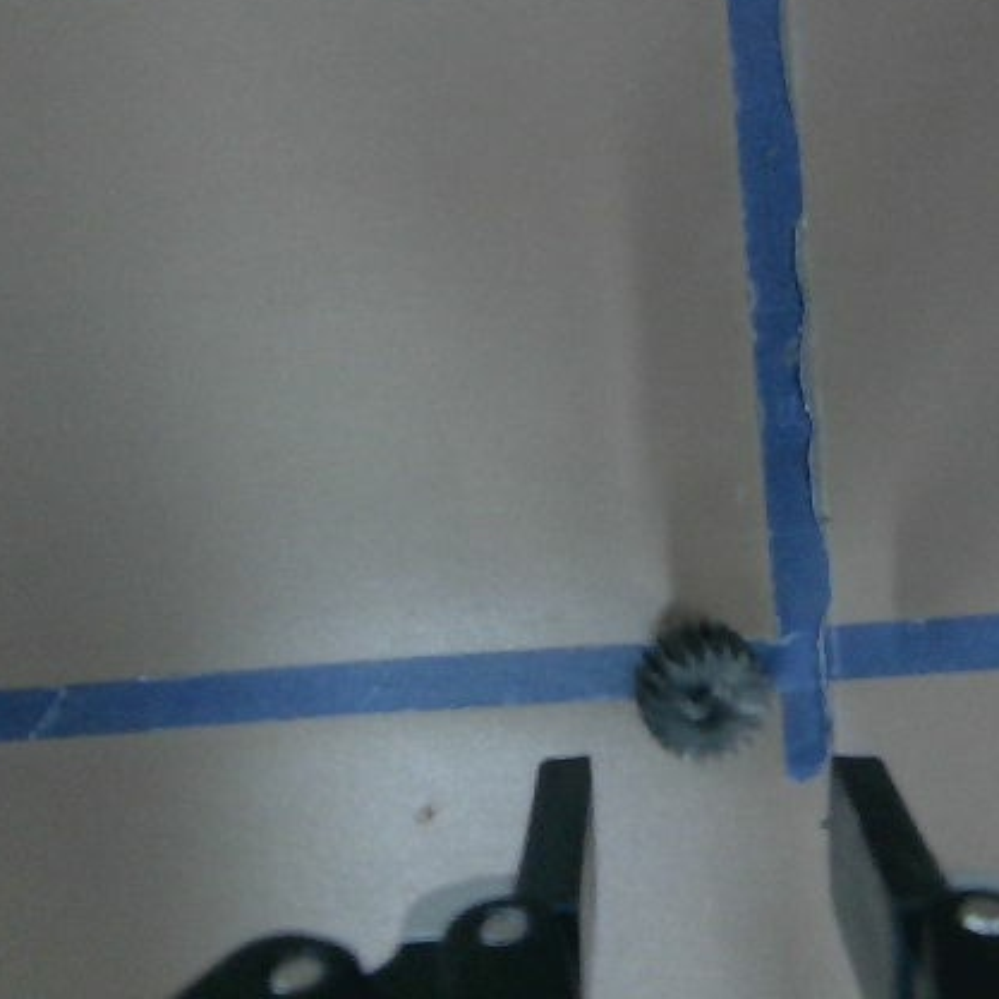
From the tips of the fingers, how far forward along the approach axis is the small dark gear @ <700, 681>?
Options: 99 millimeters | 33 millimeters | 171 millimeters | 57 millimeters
33 millimeters
